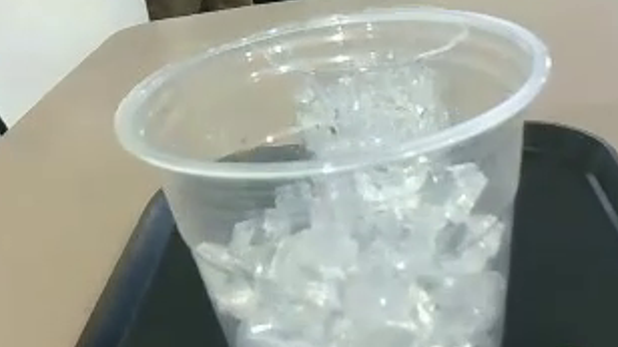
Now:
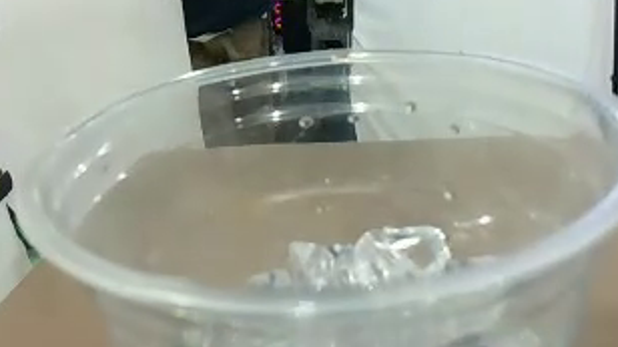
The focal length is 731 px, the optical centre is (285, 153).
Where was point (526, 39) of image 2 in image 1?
out of view
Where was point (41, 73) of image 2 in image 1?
out of view
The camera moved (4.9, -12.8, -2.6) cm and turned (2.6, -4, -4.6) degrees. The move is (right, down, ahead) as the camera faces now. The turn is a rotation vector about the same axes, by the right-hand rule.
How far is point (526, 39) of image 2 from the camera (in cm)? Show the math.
In image 1: out of view, so can't triangulate
Depth by eye ≈ 231.0 cm
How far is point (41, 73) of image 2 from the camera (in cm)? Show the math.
In image 1: out of view, so can't triangulate
Depth by eye ≈ 193.7 cm
